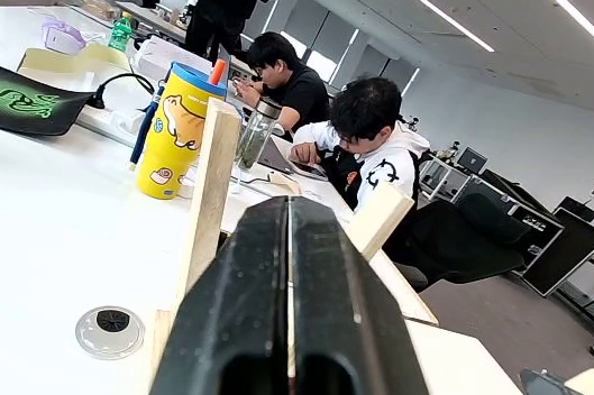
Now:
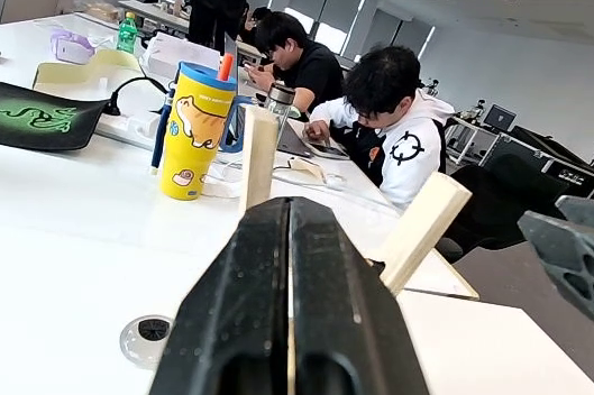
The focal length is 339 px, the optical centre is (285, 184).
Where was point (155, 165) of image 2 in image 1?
[134, 161]
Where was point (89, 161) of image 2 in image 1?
[66, 149]
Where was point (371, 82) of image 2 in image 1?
[355, 108]
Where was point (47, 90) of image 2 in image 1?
[32, 75]
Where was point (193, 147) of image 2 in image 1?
[175, 146]
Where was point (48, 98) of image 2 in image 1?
[32, 83]
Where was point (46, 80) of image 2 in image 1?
[32, 65]
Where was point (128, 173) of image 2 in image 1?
[105, 166]
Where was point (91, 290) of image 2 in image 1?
[52, 275]
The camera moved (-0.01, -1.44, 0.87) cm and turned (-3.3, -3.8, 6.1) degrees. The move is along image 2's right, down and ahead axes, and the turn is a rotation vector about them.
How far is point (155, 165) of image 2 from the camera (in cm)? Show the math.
Match in image 1: (134, 161)
Lens distortion: small
Without the rotation = (134, 161) rotated by (3.3, 3.8, -6.1) degrees = (157, 157)
Parallax in y = 157 - 165 = -8 px, too small to triangulate
Depth ~ 55.6 cm
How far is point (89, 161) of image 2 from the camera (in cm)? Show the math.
Match in image 1: (66, 149)
Lens distortion: small
Without the rotation = (66, 149) rotated by (3.3, 3.8, -6.1) degrees = (92, 153)
Parallax in y = 153 - 161 = -8 px, too small to triangulate
Depth ~ 55.2 cm
